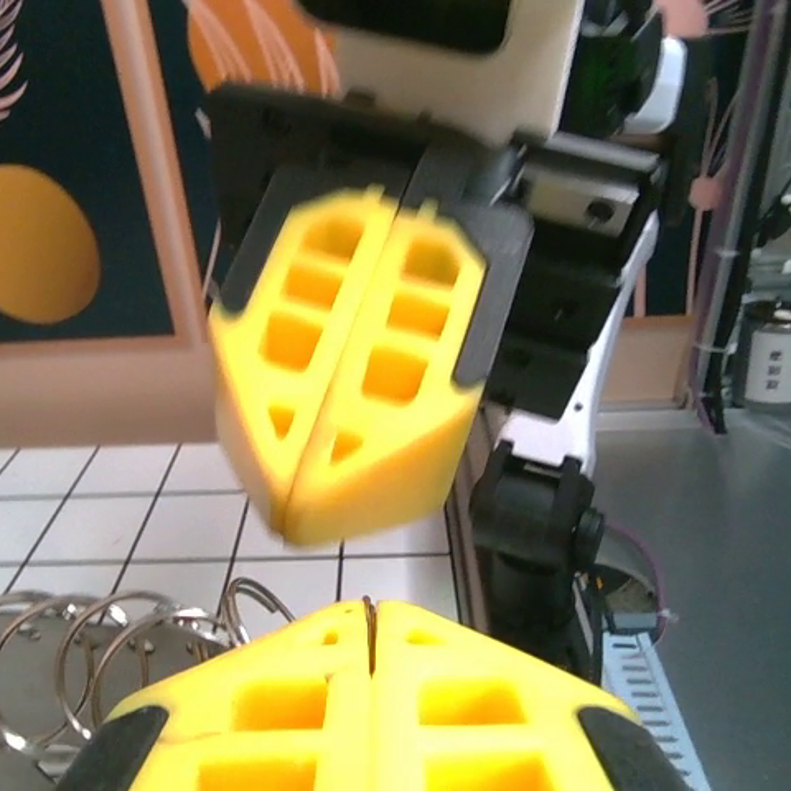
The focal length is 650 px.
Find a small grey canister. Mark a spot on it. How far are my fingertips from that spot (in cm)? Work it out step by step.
Where the fingertips would meet: pixel (365, 636), depth ≈ 9.4 cm
Small grey canister: pixel (778, 345), depth ≈ 70.1 cm
Ahead = object depth - fingertip depth = 70.1 - 9.4 = 60.7 cm
Right of the fingertips ≈ 45.7 cm
Down from the fingertips ≈ -9.3 cm
Distance = √(ahead² + right² + down²) = √(60.7² + 45.7² + (-9.3)²) = 76.5 cm
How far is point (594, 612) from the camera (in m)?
0.510
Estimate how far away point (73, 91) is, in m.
0.645
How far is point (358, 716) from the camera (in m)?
0.063
